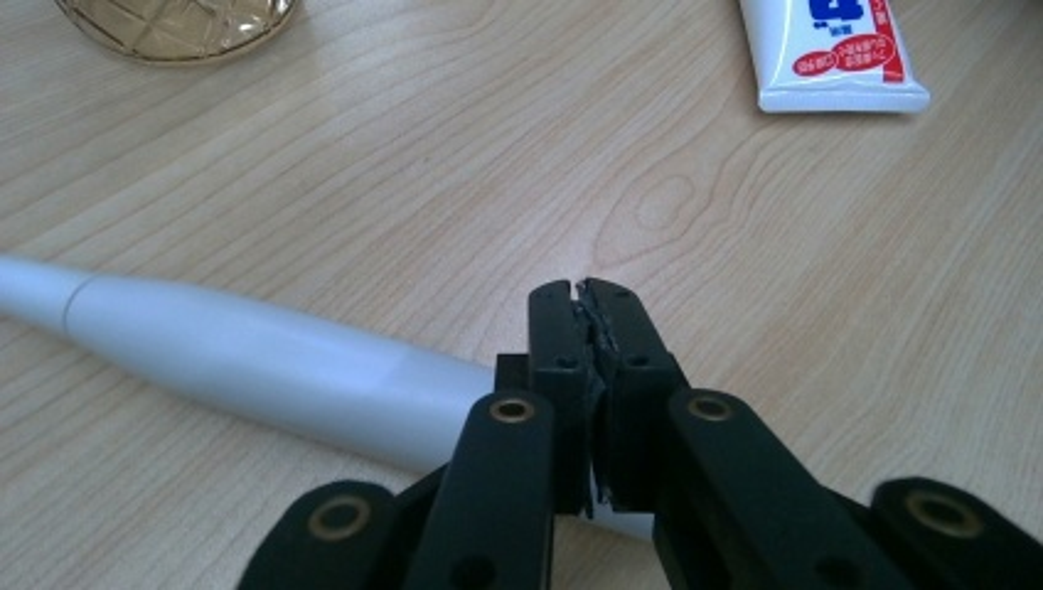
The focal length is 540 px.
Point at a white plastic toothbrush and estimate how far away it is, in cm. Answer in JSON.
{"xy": [247, 362], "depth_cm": 11.4}
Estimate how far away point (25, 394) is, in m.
0.120
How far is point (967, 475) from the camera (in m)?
0.133
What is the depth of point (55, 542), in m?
0.108
